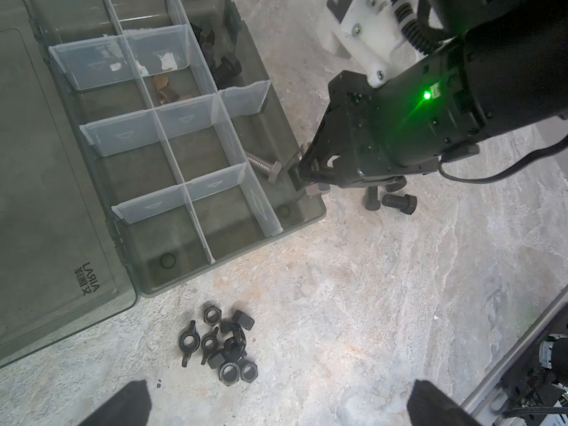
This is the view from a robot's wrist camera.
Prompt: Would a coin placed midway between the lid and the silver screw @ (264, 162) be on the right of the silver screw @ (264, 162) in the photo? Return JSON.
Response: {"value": "no"}

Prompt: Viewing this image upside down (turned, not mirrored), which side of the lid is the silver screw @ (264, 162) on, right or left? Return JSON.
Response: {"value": "left"}

